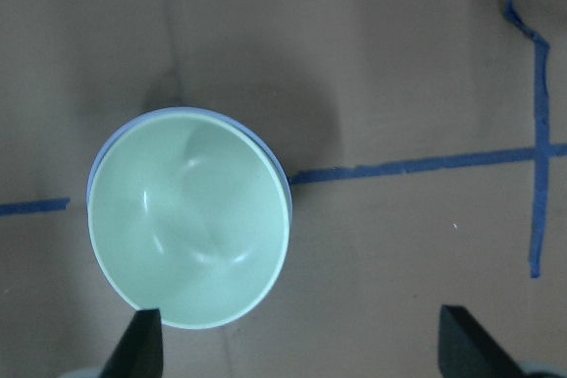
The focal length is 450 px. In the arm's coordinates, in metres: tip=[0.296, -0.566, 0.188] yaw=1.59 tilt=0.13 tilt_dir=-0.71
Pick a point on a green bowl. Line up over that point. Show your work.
Green bowl: pixel (190, 202)
Spot straight below the gripper: (302, 183)
Gap right in the image: about -0.083 m
Gap up in the image: about -0.011 m
Image right, in the arm's axes = (cos(yaw), sin(yaw)) = (cos(1.59), sin(1.59)) = (-0.019, 1.000)
Image up, in the arm's axes = (-sin(yaw), cos(yaw)) = (-1.000, -0.019)
Move = gap right * image right + gap up * image up = -0.083 * (-0.019, 1.000) + (-0.011) * (-1.000, -0.019) = (0.013, -0.083) m
Goal = tip + move = (0.296, -0.566) + (0.013, -0.083) = (0.309, -0.649) m
Length of the move = sqrt(0.013^2 + (-0.083)^2) = 0.084 m
Lined up before the move (within 0.02 m)? 0.084 >= 0.02, so no
